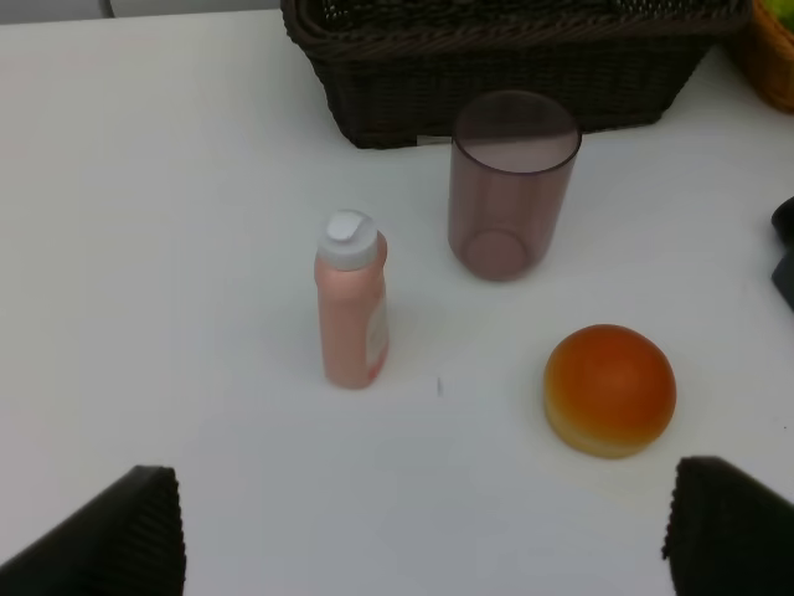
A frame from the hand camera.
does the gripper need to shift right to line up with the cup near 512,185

Yes

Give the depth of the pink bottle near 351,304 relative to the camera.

352 mm

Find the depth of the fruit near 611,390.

369 mm

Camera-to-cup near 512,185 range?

384 mm

